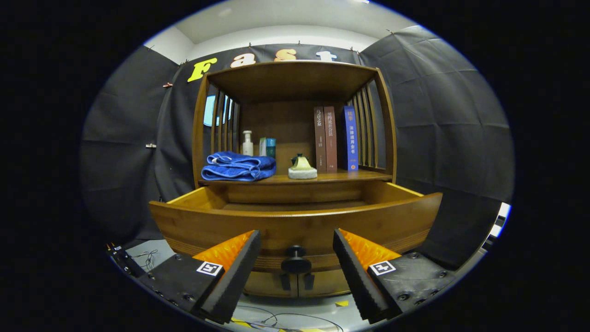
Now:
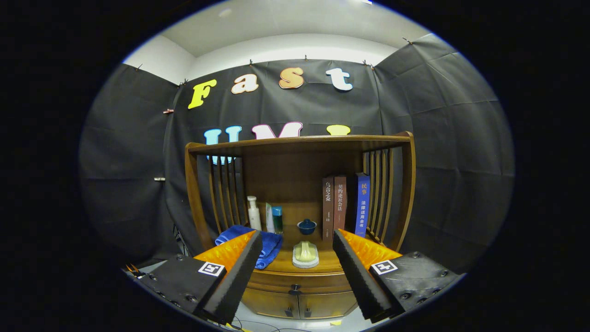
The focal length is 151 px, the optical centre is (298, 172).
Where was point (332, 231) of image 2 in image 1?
[325, 157]
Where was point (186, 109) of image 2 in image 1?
[185, 83]
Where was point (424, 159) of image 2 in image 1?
[404, 119]
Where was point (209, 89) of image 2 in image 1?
[209, 65]
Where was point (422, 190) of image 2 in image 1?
[407, 146]
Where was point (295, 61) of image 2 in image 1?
[290, 44]
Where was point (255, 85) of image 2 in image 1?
[253, 61]
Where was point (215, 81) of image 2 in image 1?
[215, 59]
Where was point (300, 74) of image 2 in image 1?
[294, 54]
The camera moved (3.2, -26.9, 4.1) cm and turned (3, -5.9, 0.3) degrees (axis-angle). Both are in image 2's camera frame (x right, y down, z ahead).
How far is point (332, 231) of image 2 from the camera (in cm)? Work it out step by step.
In image 1: (325, 157)
Lens distortion: too large to triangulate
Estimated depth ≈ 48.0 cm
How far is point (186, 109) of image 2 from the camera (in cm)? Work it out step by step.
In image 1: (185, 83)
Lens distortion: too large to triangulate
Estimated depth ≈ 96.3 cm
